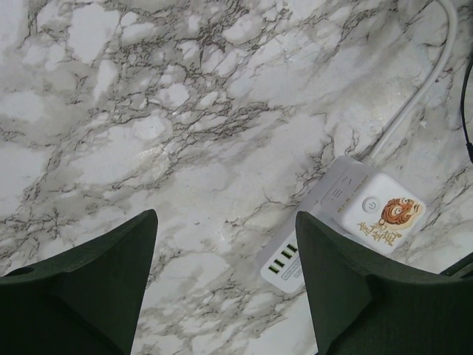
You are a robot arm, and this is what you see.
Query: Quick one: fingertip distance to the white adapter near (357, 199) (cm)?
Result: Something like 13.4 centimetres.
